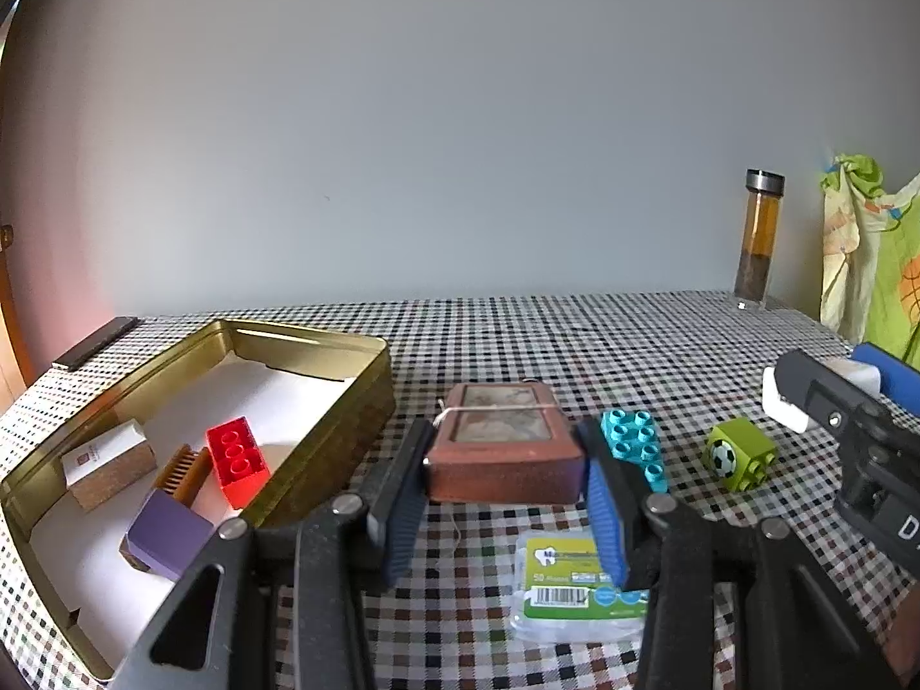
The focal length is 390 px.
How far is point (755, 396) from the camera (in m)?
0.303
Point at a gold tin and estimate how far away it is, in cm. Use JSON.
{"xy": [349, 390], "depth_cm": 21.3}
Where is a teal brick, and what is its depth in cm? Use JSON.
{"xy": [634, 445], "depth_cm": 19.9}
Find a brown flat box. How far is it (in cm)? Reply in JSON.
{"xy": [501, 448], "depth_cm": 9.9}
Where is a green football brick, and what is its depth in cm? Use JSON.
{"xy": [739, 457], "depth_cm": 19.9}
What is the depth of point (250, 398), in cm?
26.7
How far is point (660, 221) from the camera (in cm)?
52.1
